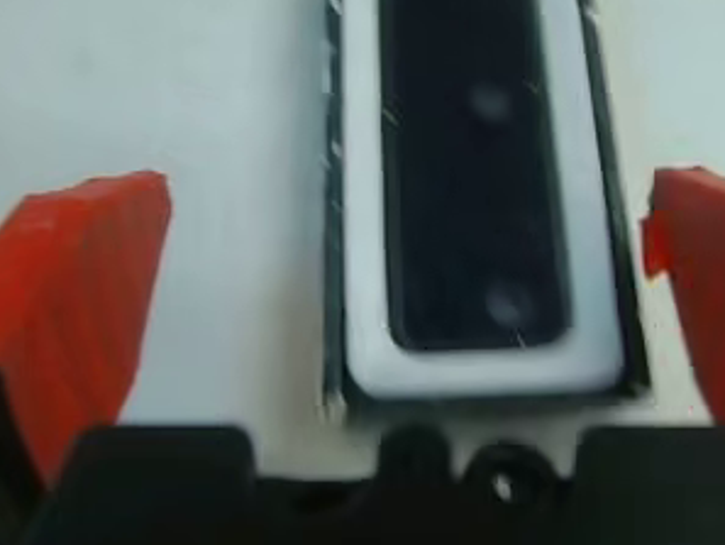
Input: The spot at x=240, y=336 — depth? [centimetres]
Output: Around 13.9 centimetres.
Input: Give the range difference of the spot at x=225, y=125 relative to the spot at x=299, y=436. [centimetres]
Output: The spot at x=225, y=125 is farther by 2.1 centimetres.
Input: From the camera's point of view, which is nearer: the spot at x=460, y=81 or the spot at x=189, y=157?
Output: The spot at x=460, y=81 is closest.
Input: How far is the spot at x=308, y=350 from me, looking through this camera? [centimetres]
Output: It's about 13.7 centimetres away.
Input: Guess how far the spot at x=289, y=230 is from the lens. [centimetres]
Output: 14.5 centimetres from the camera.
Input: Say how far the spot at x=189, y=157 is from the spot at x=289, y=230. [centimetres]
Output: Looks like 2.7 centimetres.
